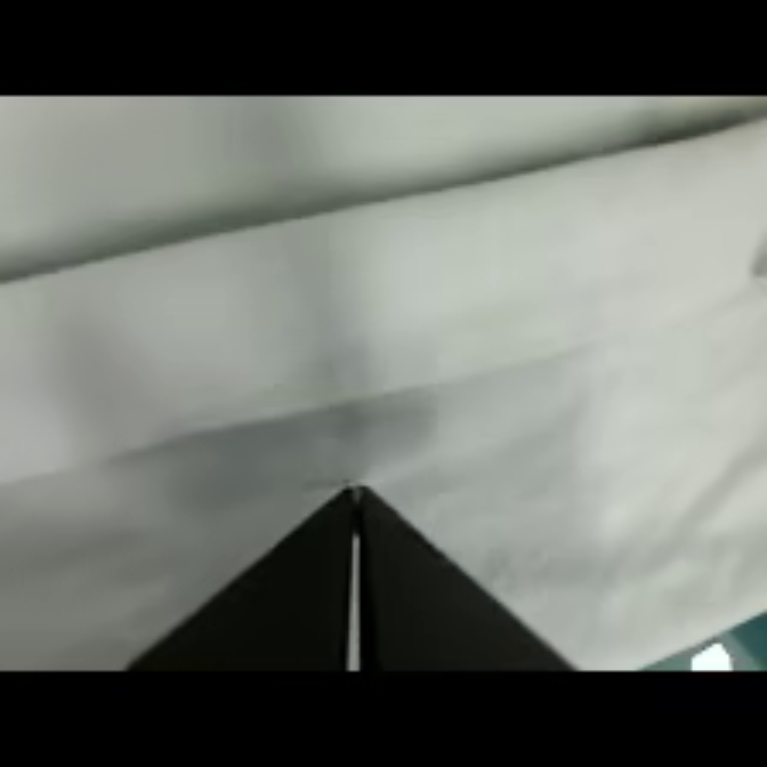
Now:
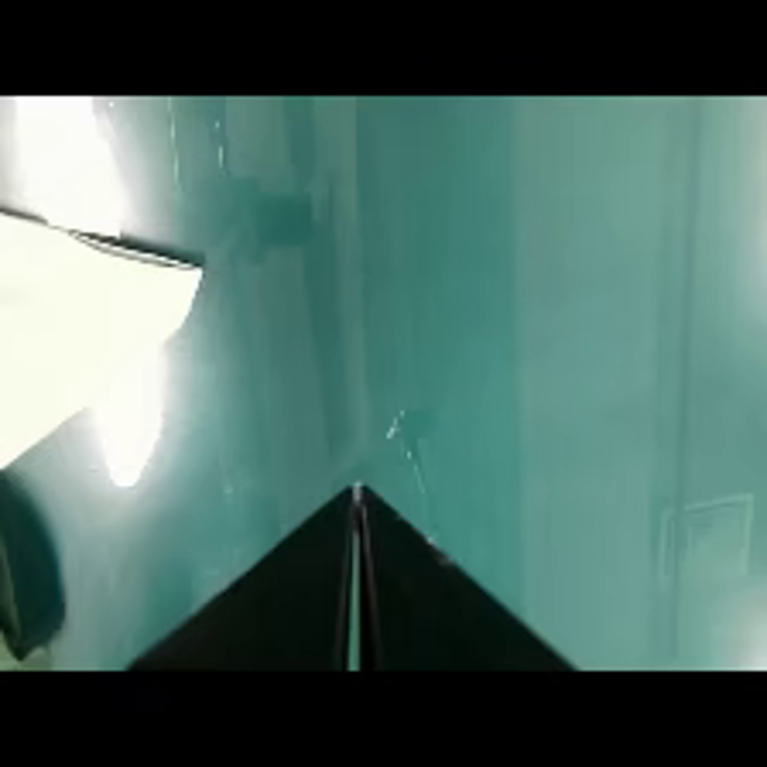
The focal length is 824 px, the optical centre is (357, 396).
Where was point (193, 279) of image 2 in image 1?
out of view
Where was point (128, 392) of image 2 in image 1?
out of view
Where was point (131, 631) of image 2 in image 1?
out of view
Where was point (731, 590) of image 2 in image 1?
out of view
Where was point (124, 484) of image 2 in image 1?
out of view
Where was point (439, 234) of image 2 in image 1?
out of view
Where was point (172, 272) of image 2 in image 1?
out of view
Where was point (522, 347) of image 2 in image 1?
out of view
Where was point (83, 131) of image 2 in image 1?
out of view
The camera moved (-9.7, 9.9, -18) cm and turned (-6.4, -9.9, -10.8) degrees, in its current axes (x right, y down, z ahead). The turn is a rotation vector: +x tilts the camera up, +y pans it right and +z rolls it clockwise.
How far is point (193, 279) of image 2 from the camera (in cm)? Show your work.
In image 1: out of view, so can't triangulate
Depth: about 33.3 cm
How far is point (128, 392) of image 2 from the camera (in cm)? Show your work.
In image 1: out of view, so can't triangulate
Depth: about 34.3 cm
